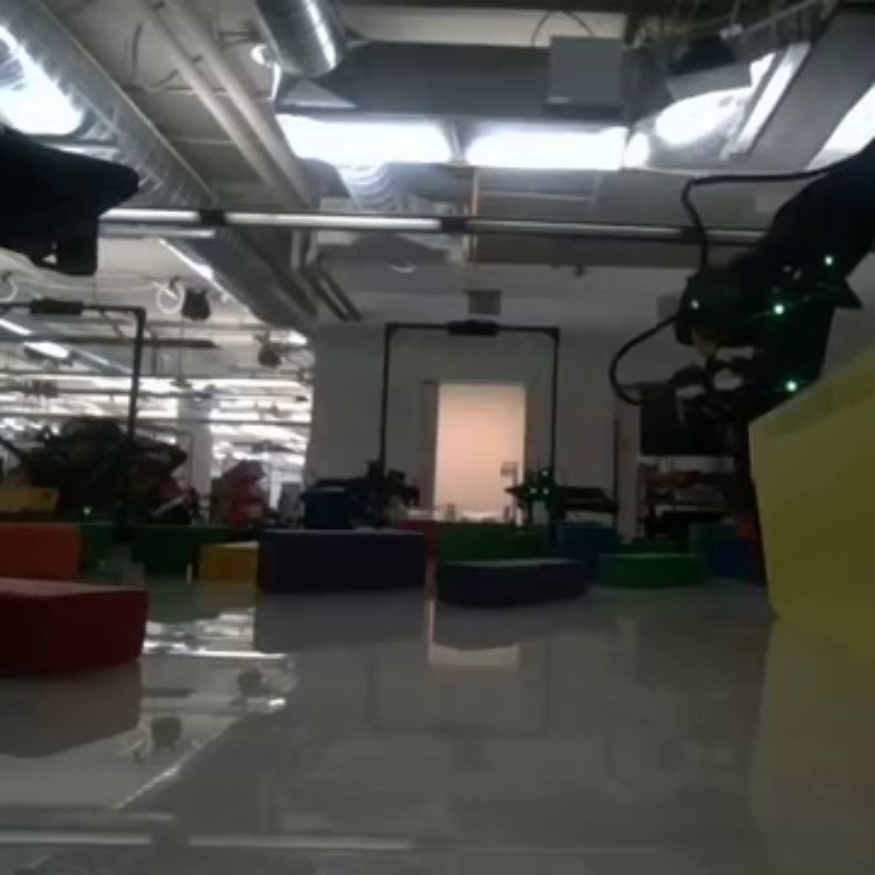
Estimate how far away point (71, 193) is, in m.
0.36
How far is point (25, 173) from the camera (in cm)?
35.7
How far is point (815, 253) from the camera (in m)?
0.61
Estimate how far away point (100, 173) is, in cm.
36.2
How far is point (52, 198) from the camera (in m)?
0.36
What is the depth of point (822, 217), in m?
0.61
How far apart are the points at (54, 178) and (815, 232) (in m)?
0.51
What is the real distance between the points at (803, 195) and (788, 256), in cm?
4.8
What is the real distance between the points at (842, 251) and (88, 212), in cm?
52.0
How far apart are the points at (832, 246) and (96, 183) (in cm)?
50.1
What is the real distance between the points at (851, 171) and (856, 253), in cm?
6.5
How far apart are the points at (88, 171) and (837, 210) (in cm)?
49.9
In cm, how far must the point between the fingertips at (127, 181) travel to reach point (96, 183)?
1.3
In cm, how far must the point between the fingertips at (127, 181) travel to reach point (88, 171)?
1.6
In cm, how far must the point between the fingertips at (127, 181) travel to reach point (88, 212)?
2.5
